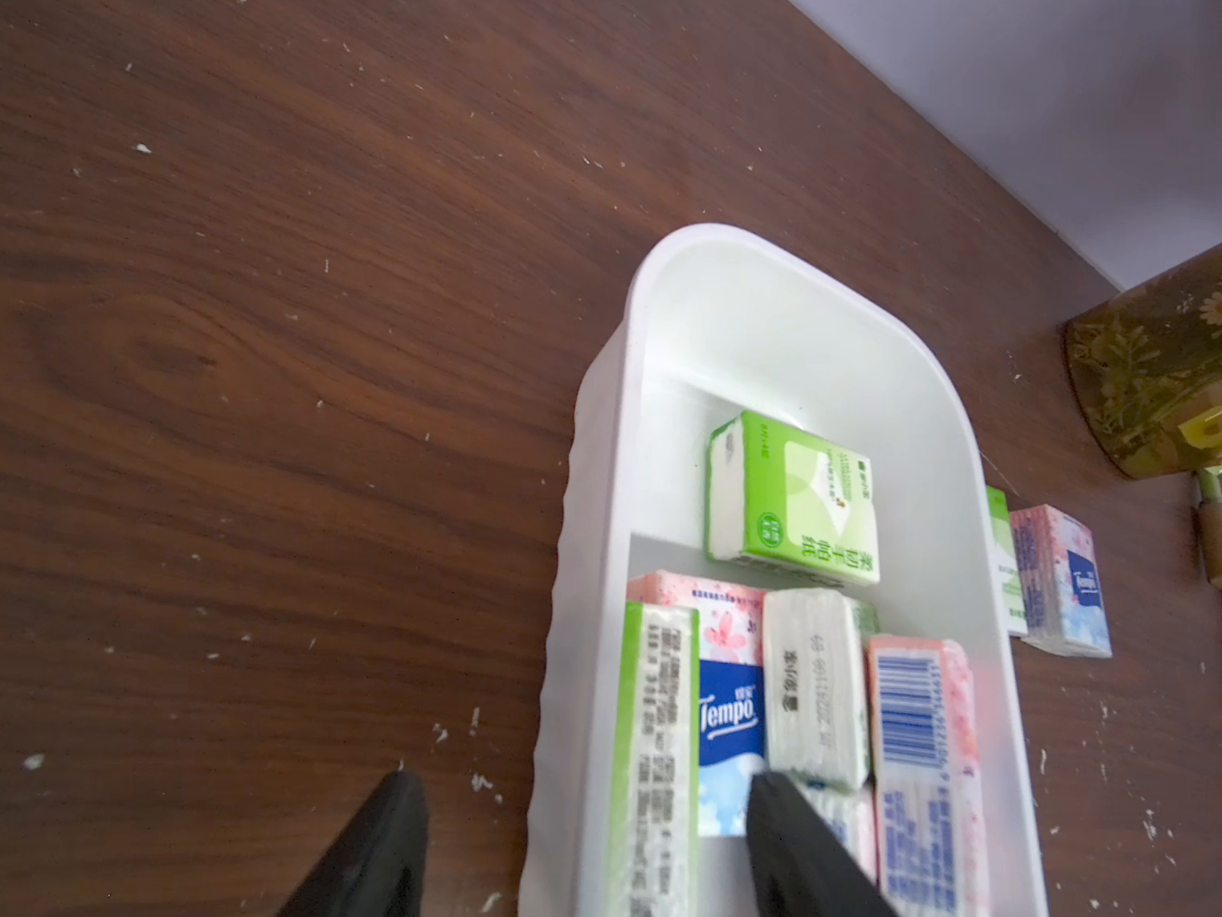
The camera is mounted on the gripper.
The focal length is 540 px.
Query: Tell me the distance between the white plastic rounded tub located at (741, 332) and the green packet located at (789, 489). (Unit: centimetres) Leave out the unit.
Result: 6.1
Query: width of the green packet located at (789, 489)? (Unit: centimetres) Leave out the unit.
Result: 7.3
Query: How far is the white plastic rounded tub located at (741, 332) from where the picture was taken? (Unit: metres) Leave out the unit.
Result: 0.215
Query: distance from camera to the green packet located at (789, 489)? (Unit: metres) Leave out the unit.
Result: 0.206
